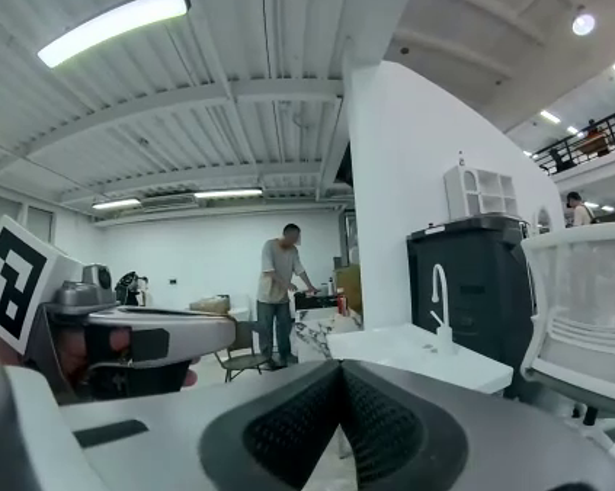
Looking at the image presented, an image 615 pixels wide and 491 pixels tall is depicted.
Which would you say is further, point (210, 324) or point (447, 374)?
point (447, 374)

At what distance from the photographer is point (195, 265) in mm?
5100

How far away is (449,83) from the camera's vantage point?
3496 mm

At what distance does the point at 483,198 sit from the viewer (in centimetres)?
210.2

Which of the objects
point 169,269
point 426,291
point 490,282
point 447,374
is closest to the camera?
point 447,374

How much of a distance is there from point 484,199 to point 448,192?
0.474 metres

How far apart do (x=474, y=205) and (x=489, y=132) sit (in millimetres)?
1507

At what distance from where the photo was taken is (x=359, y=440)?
0.077 meters

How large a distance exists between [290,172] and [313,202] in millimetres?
1178

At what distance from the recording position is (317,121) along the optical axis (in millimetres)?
2753

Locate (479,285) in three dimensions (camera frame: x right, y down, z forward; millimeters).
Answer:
(822, 193, 865)

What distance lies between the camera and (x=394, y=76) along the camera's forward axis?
242.3cm

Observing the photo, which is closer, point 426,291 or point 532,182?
point 426,291

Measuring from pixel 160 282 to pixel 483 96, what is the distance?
8755 mm

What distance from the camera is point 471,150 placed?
231.5 cm

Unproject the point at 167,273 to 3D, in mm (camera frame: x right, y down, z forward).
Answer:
(-3440, 670, 5084)

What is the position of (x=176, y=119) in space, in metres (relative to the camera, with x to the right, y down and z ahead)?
(-1.777, -1.654, 2.576)

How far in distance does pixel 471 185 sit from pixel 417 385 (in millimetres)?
2873

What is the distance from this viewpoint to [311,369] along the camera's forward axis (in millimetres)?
93

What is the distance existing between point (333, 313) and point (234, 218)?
13.893ft

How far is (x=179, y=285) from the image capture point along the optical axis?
504.3 centimetres

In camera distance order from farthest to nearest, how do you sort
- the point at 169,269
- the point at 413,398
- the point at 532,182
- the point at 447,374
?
the point at 169,269, the point at 532,182, the point at 447,374, the point at 413,398

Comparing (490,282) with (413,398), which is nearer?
(413,398)
